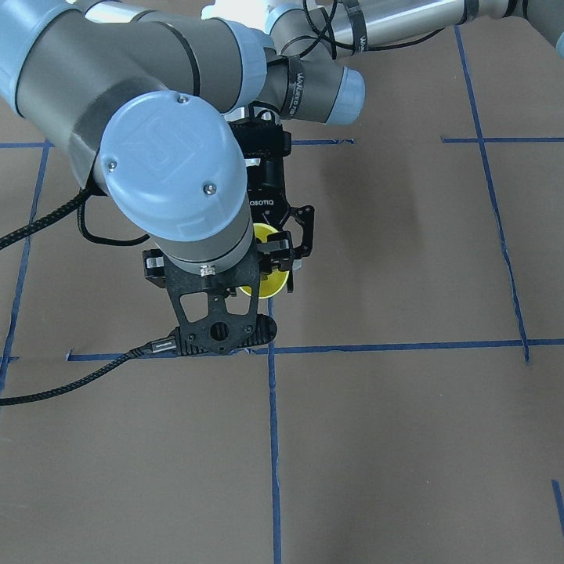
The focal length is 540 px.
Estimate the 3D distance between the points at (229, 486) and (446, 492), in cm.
30.3
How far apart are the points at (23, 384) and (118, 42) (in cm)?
62.0
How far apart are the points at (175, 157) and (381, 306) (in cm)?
62.3
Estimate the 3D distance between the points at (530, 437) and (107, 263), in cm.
71.0
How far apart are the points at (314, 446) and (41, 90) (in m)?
0.600
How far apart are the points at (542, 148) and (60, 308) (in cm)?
89.8
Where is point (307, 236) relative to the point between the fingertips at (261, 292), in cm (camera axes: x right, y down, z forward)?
5.6, -6.7, 0.2
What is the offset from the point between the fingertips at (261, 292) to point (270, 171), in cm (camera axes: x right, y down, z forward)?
1.2, -14.4, -0.6
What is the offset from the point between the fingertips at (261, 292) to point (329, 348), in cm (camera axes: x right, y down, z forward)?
8.9, 9.0, 19.1
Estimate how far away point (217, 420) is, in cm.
78.7
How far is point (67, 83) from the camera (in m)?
0.318
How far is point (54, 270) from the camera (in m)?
0.876
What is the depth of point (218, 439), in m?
0.779
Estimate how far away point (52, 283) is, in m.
0.864
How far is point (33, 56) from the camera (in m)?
0.319
